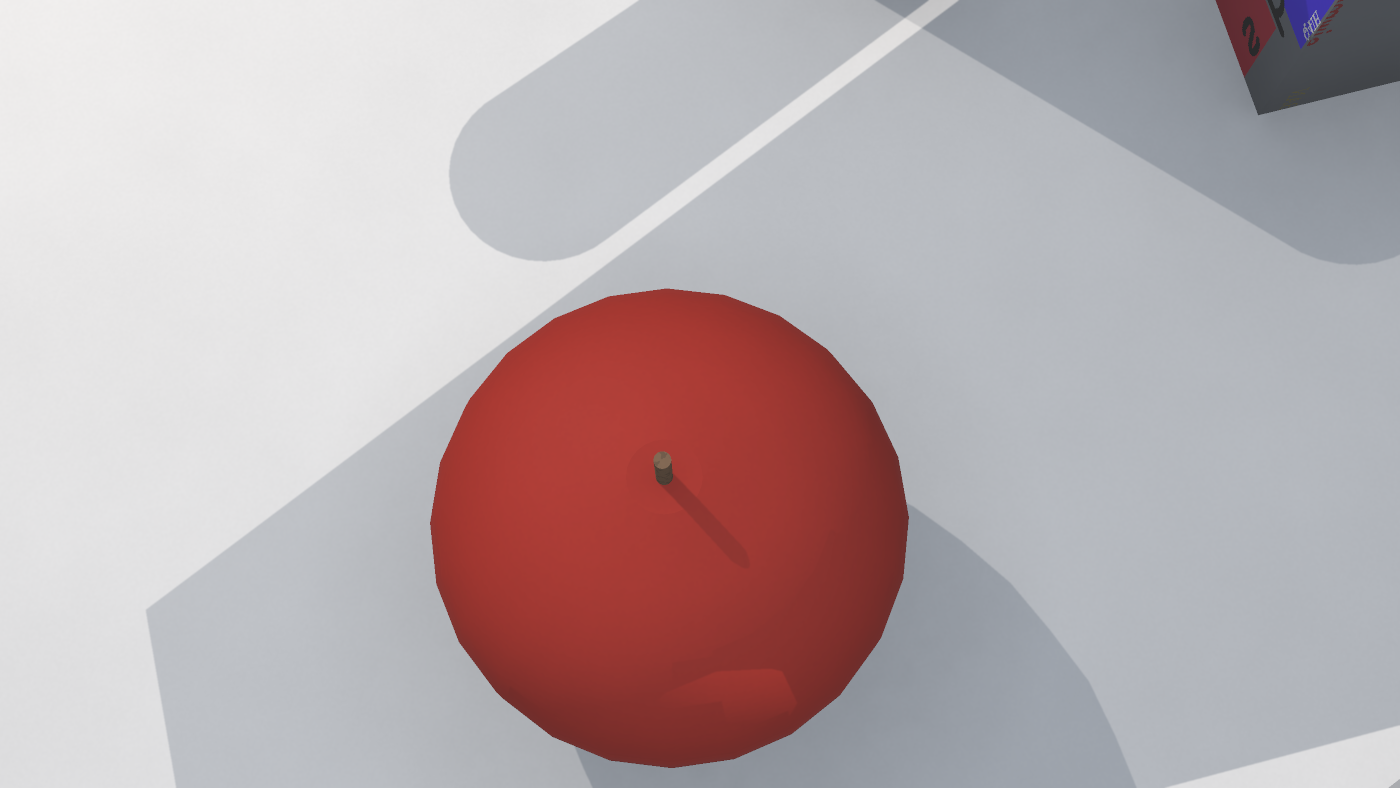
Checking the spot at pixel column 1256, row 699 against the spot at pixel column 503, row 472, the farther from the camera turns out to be the spot at pixel column 1256, row 699.
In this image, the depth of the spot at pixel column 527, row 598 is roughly 0.26 m.
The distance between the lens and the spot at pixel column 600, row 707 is 0.27 m.
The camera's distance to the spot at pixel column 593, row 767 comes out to 0.32 m.
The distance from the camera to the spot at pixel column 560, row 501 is 0.26 m.
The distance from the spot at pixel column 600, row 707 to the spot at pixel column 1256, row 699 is 0.13 m.
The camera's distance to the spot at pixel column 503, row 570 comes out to 0.26 m.
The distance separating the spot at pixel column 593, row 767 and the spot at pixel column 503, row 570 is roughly 0.07 m.
